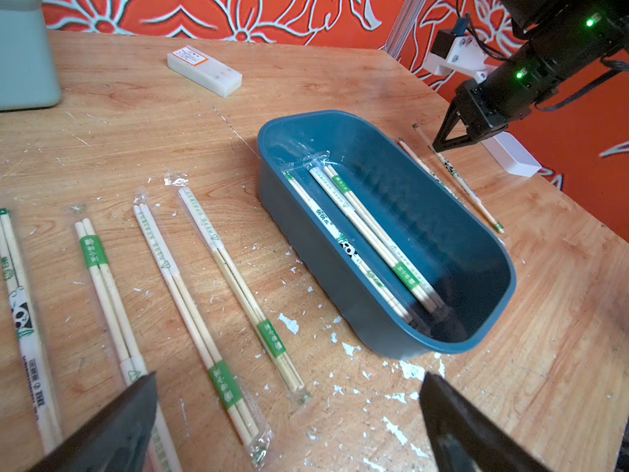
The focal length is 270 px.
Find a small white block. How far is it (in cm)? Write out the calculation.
Position in the image: (189, 63)
Opposite edges: (171, 52), (237, 88)
Span in the image = √((237 - 171)² + (88 - 52)²) = 75 px
True span ≈ 10.2 cm
Distance = focal length × true span / span in the image = 270 × 10.2 / 75 = 36.7 cm
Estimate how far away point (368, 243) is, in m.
0.296
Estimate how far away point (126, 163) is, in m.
0.271
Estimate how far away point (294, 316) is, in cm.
22.7
